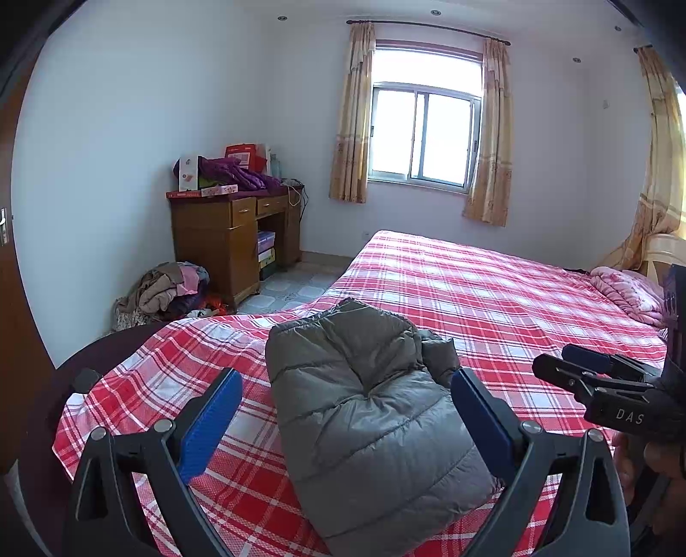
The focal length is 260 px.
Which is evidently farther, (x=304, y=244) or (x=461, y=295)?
(x=304, y=244)

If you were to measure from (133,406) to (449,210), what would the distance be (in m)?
2.375

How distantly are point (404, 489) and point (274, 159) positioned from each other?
254.2cm

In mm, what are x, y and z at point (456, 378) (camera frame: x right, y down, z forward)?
(48, 36, 102)

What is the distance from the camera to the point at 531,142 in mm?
1605

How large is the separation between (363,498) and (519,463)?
0.460ft

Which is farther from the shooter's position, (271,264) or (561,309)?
(271,264)

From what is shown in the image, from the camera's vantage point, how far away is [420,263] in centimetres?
92.7

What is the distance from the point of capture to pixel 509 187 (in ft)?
5.867

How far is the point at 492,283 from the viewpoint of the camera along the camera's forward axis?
0.821m

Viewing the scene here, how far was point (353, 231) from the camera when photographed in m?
2.373

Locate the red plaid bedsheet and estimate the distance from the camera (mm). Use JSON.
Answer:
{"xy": [493, 300], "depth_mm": 682}

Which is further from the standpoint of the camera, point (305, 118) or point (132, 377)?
point (305, 118)

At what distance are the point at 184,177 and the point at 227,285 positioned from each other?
78.6 cm

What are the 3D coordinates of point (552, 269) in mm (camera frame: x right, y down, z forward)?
(1183, -148, 1171)

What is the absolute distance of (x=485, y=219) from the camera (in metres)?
1.928

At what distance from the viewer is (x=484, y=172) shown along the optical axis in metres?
1.822

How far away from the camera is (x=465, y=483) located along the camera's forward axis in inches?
5.74
